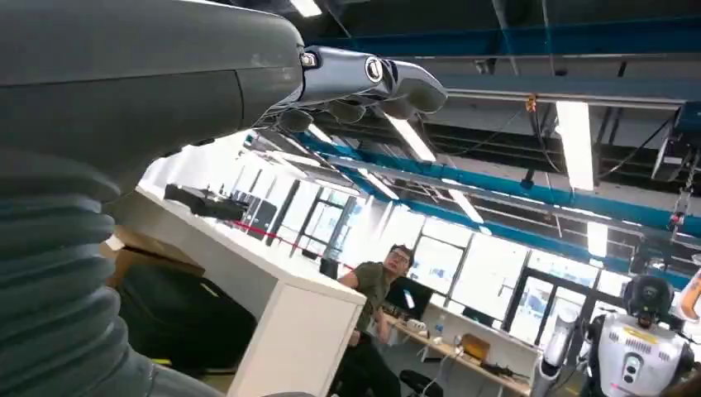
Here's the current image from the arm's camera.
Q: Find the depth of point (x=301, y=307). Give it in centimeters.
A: Its depth is about 54.2 cm.
